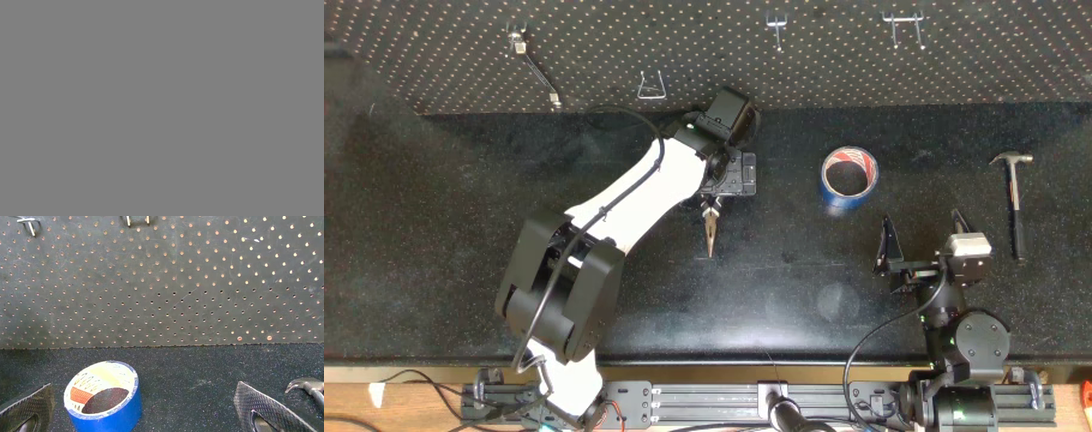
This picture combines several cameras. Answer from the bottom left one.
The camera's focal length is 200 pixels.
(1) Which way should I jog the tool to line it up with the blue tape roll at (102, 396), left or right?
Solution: left
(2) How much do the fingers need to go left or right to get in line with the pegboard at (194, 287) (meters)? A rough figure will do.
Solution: 0.08 m to the right
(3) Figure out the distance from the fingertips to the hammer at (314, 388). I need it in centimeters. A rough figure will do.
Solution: 27 cm
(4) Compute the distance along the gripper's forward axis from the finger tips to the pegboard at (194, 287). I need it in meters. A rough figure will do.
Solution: 0.24 m
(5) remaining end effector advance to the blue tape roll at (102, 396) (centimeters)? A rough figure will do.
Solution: 13 cm
